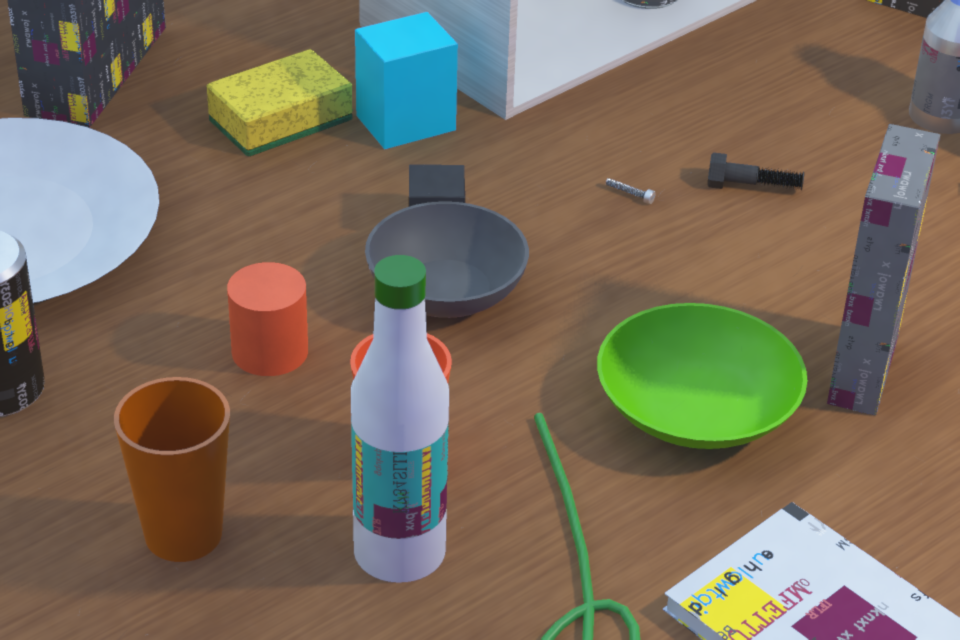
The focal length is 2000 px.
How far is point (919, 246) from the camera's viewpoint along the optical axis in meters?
1.574

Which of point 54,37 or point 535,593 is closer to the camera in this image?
point 535,593

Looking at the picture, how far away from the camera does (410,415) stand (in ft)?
3.916

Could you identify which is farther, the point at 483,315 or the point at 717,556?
the point at 483,315

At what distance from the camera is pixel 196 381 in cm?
126.8

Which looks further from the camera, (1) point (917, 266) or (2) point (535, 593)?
(1) point (917, 266)

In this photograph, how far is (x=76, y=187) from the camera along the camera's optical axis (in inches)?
62.81

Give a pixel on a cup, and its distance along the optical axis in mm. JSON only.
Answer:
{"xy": [179, 478], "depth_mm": 1232}

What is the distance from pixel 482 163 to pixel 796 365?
362mm

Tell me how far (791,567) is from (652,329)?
0.239m

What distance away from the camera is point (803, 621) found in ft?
4.084

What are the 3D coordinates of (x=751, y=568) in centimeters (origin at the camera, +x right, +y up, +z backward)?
(17.4, -15.9, -127.9)

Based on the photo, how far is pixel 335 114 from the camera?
1.673 m

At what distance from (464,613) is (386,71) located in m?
0.522

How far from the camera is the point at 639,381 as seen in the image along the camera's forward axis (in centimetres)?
143.0

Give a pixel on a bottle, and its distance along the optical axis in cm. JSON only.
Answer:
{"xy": [399, 434], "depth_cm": 120.0}

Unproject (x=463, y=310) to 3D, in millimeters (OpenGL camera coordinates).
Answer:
(-12, 7, -1454)

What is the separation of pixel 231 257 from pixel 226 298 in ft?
0.165

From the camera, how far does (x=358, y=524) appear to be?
1.270 m
